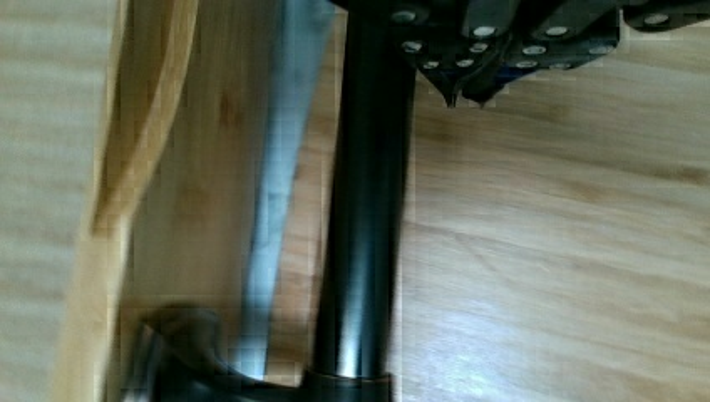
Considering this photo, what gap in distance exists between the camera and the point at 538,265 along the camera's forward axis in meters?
0.203

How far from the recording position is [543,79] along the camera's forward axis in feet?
0.698

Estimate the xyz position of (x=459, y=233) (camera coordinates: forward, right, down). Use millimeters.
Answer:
(207, 39, 15)

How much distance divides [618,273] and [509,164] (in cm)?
5.8

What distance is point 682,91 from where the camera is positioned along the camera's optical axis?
8.10 inches

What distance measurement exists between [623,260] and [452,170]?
74mm

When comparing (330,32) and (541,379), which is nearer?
(541,379)

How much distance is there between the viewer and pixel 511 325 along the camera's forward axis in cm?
20.0

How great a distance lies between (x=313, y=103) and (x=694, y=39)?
15.6cm

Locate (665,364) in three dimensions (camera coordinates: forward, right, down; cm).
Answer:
(19.3, 11.3, 6.3)

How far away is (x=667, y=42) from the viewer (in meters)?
0.209

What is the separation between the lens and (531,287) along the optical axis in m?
0.202

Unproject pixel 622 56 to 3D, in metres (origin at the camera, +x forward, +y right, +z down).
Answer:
(0.211, 0.105, -0.057)

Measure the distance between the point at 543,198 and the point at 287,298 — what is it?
110mm

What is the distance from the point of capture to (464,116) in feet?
0.702

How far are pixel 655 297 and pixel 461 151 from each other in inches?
3.61

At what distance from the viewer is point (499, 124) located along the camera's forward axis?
0.212 meters

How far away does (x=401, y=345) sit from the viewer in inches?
7.99

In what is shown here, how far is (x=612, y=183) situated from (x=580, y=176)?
0.012m
